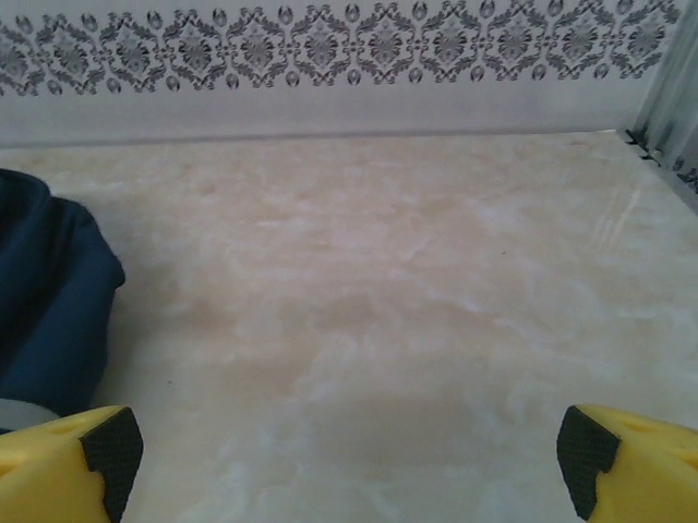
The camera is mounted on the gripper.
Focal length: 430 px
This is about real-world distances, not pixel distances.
The direct distance between point (205,507) and point (540,452) works out to 14.6 cm.
Point (424,101) appears at a camera distance of 43.2 cm.
Behind point (344,343), at a greater camera distance, sits point (146,124), by 21.1 cm.
The distance from point (651,274) to point (146,124) is 46.7 cm.
The camera sees point (205,507) at a depth of 17.7 cm.
The image puts point (665,217) at a depth of 31.0 cm.
Along the camera's viewing axis, point (651,274) is 26.8 cm out.
